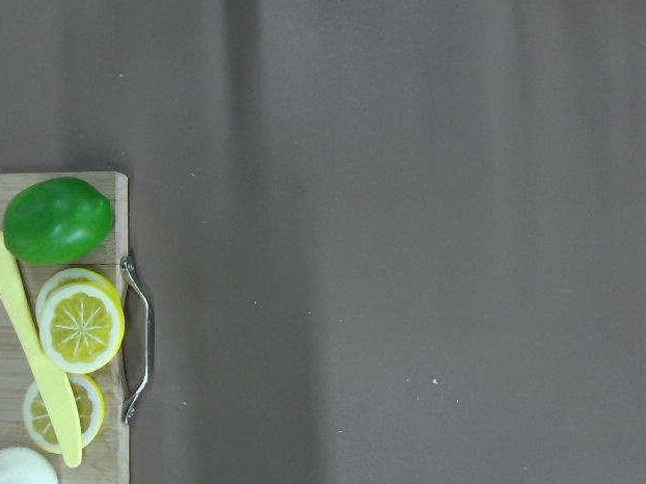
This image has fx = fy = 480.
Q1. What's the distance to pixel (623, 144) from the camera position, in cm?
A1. 32.3 cm.

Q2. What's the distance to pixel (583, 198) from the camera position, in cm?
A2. 32.5 cm.

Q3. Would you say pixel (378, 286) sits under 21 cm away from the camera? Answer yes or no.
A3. No.

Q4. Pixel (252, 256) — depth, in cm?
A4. 34.0 cm.

